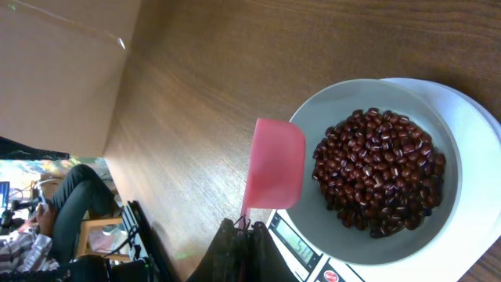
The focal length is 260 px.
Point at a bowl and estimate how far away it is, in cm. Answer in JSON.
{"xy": [348, 244], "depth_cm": 18.2}
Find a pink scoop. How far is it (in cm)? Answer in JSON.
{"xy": [274, 187], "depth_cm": 10.0}
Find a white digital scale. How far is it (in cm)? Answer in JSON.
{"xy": [441, 263], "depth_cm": 17.2}
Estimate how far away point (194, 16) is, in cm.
51.8
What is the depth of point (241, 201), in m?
0.361
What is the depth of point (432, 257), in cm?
17.1
